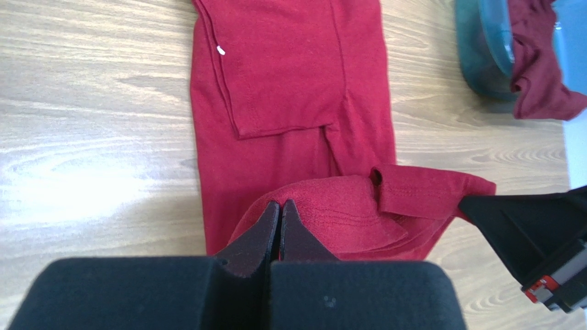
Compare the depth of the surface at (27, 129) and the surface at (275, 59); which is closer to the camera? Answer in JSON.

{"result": "surface at (27, 129)"}

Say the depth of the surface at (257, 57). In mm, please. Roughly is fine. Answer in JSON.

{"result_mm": 301}

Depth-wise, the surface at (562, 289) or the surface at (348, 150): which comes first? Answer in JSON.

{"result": "surface at (562, 289)"}

